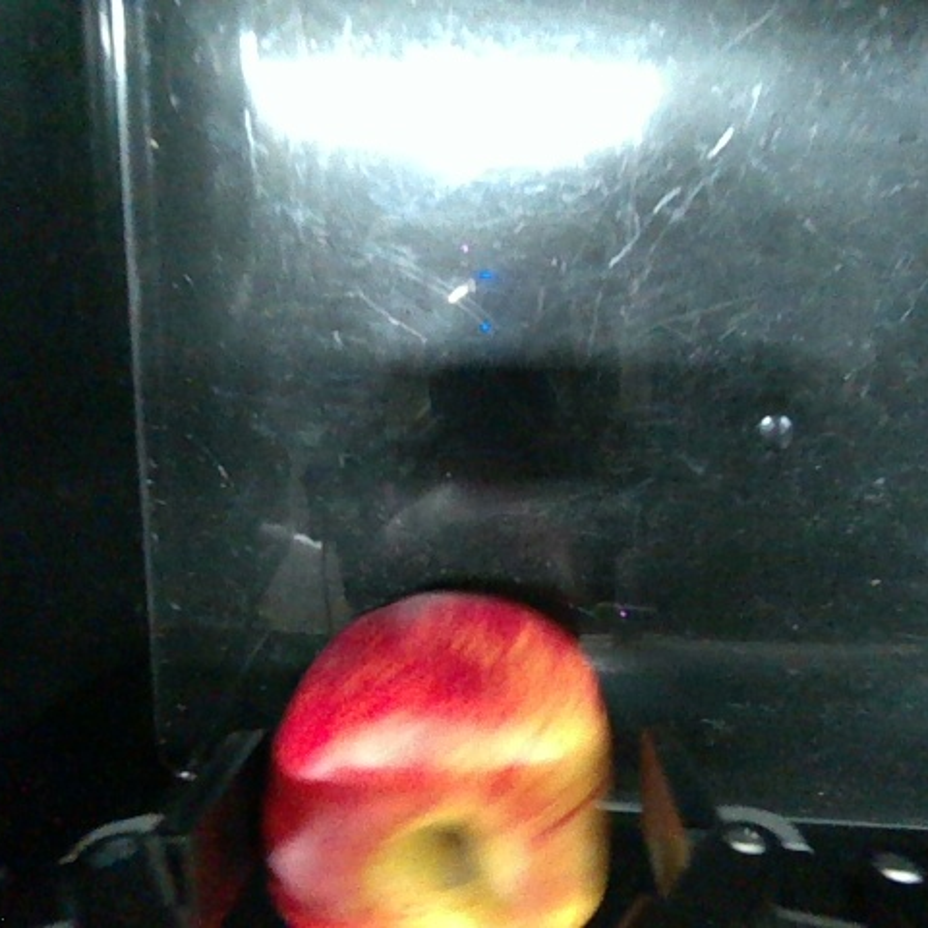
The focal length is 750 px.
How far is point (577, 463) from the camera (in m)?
0.180
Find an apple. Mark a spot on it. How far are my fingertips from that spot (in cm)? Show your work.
Where the fingertips would meet: at (457, 755), depth ≈ 16.4 cm
Apple: at (435, 764), depth ≈ 13.4 cm
Ahead = object depth − fingertip depth = 13.4 − 16.4 = -3.0 cm
Right of the fingertips ≈ -0.2 cm
Down from the fingertips ≈ -1.0 cm
Distance = √(ahead² + right² + down²) = √((-3.0)² + (-0.2)² + (-1.0)²) = 3.2 cm
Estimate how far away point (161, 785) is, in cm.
20.5
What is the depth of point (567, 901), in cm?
14.4
